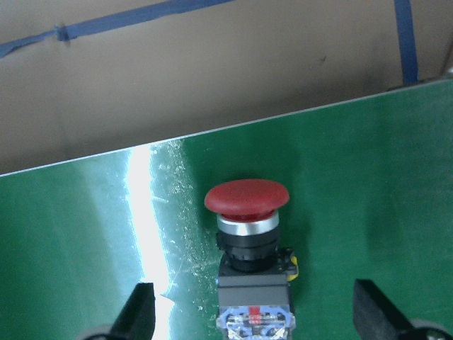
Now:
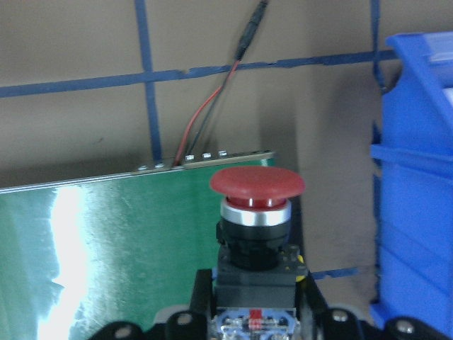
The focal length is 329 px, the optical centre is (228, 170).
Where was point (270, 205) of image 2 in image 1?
moved
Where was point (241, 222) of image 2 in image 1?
moved
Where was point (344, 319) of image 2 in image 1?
on the gripper
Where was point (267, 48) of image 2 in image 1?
out of view
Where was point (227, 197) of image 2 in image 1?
moved
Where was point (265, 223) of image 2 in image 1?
moved
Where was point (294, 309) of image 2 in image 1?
on the gripper
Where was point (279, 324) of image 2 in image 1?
on the gripper
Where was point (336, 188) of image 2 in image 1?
out of view
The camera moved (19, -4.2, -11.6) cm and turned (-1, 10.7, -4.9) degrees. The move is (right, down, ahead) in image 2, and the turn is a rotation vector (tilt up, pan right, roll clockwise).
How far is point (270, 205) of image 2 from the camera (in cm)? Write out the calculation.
Same point in image 1: it moved, so can't triangulate
Depth: about 13.6 cm
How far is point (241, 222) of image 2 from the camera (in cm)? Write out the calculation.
Same point in image 1: it moved, so can't triangulate
Depth: about 13.4 cm
